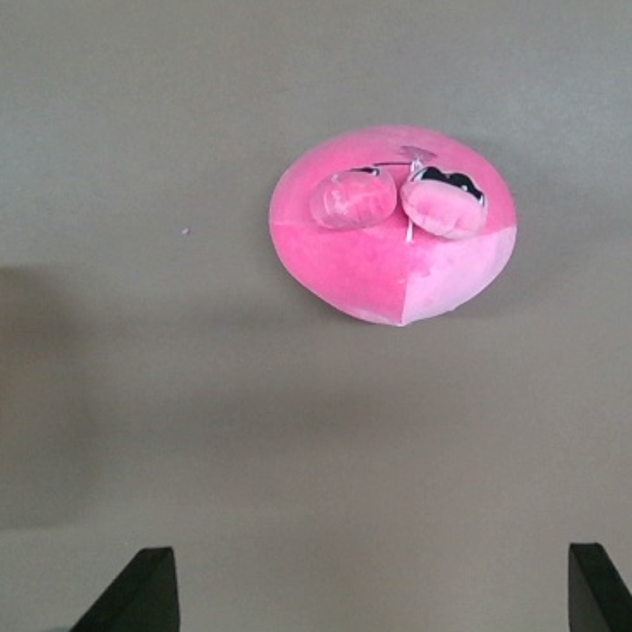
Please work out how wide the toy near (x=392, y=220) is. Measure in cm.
18.2 centimetres
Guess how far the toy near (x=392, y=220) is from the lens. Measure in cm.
43.3 centimetres
